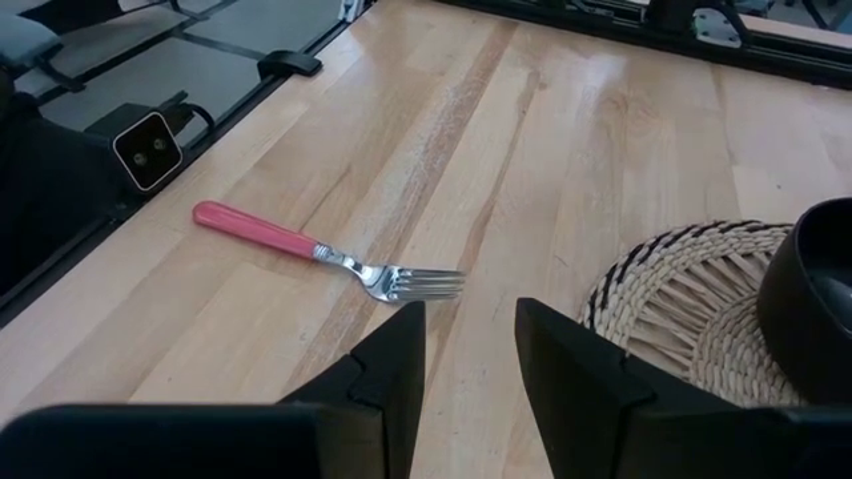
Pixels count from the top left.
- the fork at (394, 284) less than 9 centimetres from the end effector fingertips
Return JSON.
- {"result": false}
